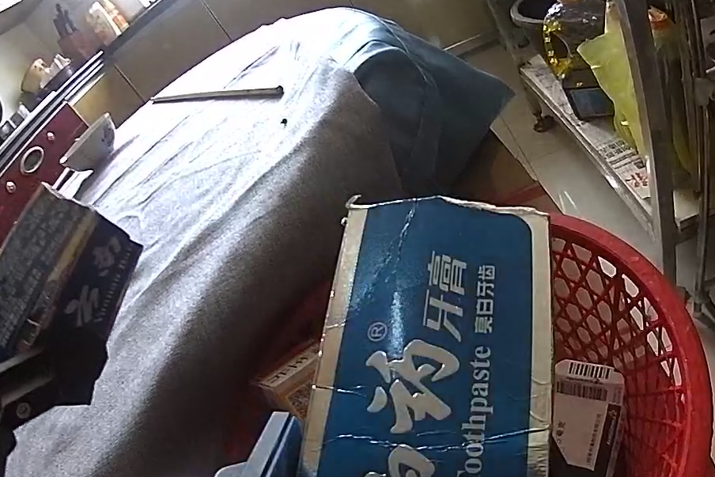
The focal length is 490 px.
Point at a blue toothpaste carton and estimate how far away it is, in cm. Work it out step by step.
Location: (433, 370)
Edges: (319, 362), (550, 386)
Apparent size = sqrt((550 - 319)**2 + (386 - 362)**2) = 232 px
True size ~ 5.3 cm
Distance from the camera = focal length * true size / apparent size = 490 * 5.3 / 232 = 11.2 cm
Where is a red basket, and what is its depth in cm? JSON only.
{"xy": [654, 338], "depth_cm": 20.2}
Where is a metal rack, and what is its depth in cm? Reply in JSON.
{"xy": [652, 47], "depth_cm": 41.3}
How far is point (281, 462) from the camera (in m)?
0.099
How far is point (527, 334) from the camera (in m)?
0.104
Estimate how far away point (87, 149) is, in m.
0.641
